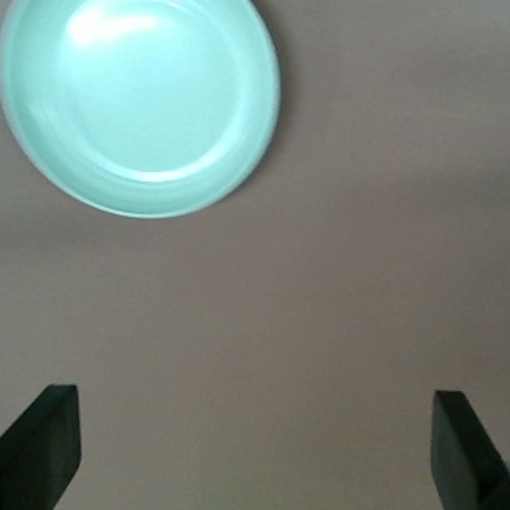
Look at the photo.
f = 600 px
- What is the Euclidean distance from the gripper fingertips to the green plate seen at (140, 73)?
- 338 millimetres
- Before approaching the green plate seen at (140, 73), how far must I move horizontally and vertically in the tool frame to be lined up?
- left 105 millimetres and up 126 millimetres
